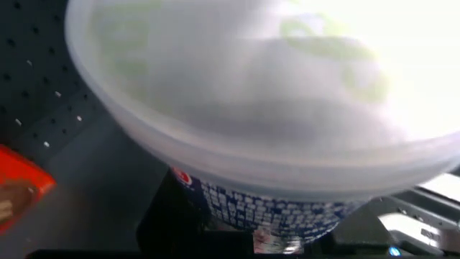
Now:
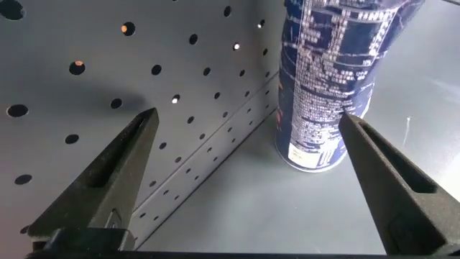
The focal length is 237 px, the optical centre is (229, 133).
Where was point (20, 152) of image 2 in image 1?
out of view
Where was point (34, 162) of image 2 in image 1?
out of view
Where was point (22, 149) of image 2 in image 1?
out of view
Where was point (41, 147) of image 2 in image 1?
out of view
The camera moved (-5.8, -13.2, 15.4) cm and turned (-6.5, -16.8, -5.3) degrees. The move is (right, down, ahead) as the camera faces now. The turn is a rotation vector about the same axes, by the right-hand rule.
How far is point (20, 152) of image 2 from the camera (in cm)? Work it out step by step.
Same point in image 1: out of view, so can't triangulate
Depth by eye ≈ 9.1 cm
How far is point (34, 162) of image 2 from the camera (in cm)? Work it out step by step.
Same point in image 1: out of view, so can't triangulate
Depth by eye ≈ 9.8 cm
